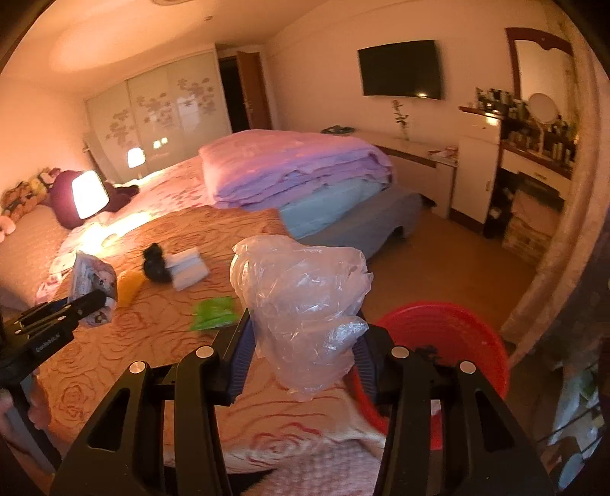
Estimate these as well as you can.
### Which is nearer in depth, the red basket seen at (473, 343) or the spot at (270, 198)?
A: the red basket seen at (473, 343) B: the spot at (270, 198)
A

### Depth of the spot at (209, 168) from the viewer?
A: 72.1 in B: 42.7 in
B

### What's the distance from my viewpoint to the spot at (122, 220)?
A: 16.3 in B: 25.9 in C: 41.2 in
C

### Depth comparison between the spot at (124, 157) and the spot at (406, 208): which is farther?
A: the spot at (124, 157) B: the spot at (406, 208)
A

### 3 in: is the spot at (284, 429) farther than that from the camera?
A: No B: Yes
B

